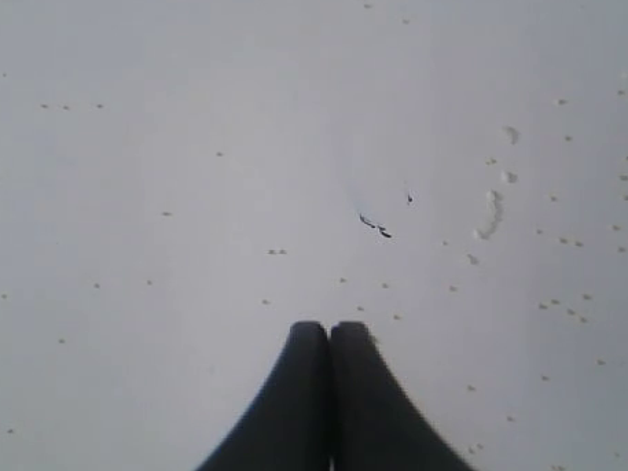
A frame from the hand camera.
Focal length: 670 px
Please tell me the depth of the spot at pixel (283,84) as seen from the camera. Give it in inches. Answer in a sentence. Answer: I'd estimate 10.4 inches.
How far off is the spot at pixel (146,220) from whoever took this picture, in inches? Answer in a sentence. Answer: I'd say 11.0 inches.
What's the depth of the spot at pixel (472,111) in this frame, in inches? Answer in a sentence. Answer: Its depth is about 9.8 inches.
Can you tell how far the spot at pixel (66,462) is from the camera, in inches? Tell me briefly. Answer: Estimated at 11.4 inches.
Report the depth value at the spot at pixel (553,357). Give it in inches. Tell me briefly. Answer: 9.6 inches.
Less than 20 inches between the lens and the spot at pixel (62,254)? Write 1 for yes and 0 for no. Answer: 1
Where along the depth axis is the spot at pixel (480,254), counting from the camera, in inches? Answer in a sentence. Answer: I'd estimate 9.8 inches.
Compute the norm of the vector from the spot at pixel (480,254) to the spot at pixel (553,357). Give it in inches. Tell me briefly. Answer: Approximately 1.7 inches.
